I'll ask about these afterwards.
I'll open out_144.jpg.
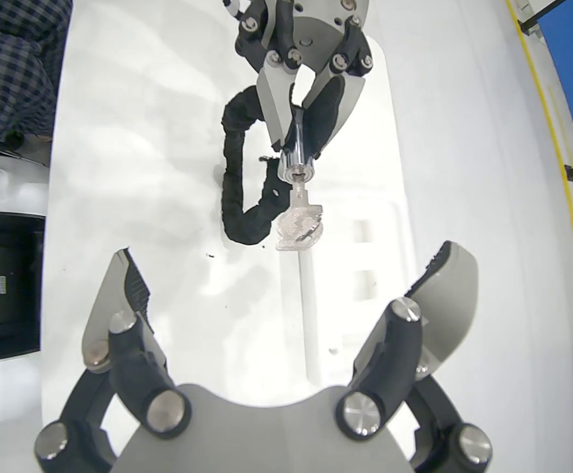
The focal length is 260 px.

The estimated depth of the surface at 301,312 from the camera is 1.4 feet.
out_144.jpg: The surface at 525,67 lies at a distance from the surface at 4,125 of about 10.7 feet.
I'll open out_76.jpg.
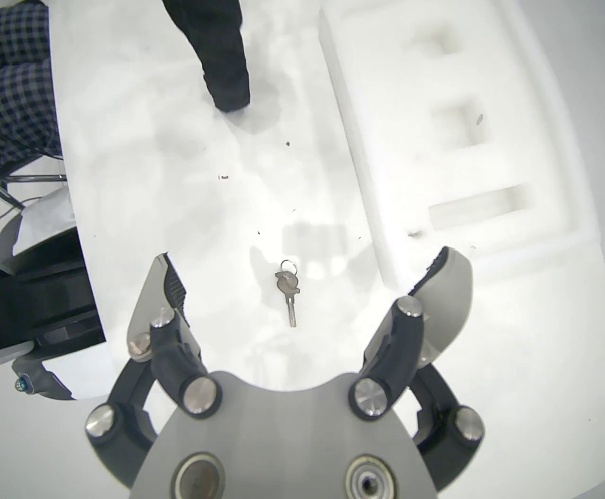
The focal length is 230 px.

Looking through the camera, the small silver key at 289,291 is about 0.8 feet away.
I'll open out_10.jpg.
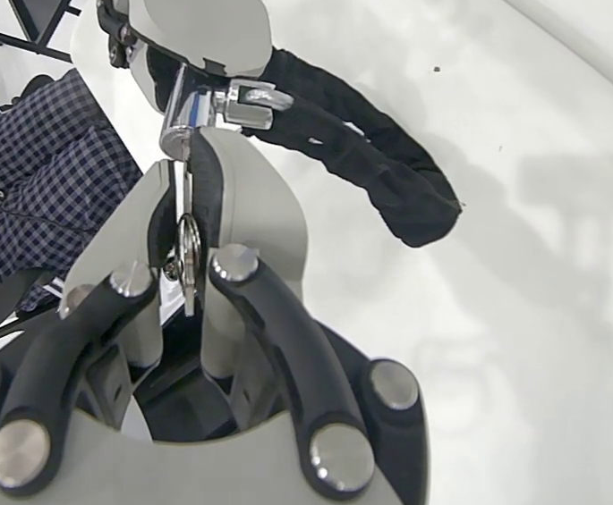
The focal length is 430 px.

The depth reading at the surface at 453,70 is 1.1 feet.
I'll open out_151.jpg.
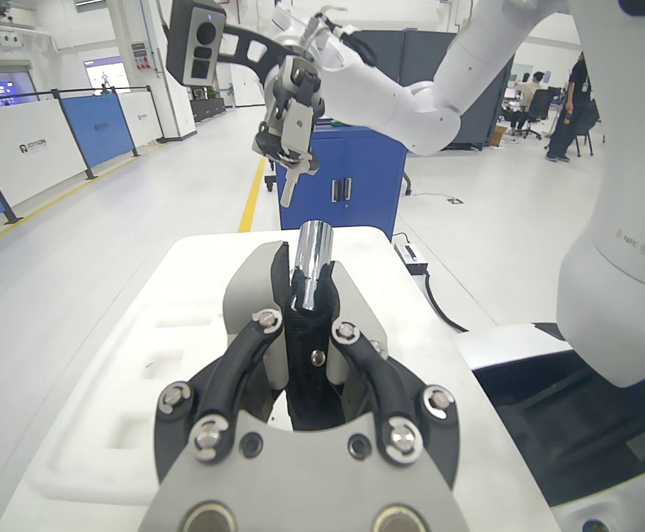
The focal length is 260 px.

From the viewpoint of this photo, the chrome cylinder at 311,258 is 0.4 feet away.
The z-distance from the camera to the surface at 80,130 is 10.4 feet.
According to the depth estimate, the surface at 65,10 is 12.4 feet from the camera.
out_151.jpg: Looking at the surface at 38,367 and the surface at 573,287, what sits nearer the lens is the surface at 573,287.
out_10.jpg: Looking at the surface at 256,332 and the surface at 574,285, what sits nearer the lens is the surface at 256,332.
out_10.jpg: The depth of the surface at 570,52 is 1.0 feet.
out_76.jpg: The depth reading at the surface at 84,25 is 1.0 feet.
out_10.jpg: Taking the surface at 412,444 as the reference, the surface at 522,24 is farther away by 0.8 feet.
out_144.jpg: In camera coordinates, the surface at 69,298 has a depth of 1.0 feet.
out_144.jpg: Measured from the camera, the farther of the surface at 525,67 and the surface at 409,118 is the surface at 525,67.
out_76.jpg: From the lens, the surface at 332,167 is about 0.8 feet away.
